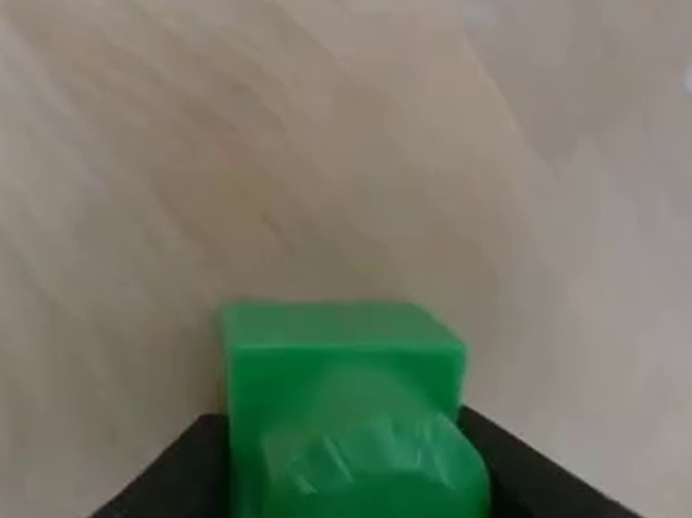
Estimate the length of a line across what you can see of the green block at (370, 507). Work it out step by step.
True size ~ 3.1 cm
Edge pixels: (233, 506), (486, 509)
Size in pixels = sqrt((486 - 233)**2 + (509 - 506)**2) = 253 px
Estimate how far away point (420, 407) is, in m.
0.08
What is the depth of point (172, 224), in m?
0.10
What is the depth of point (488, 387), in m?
0.12
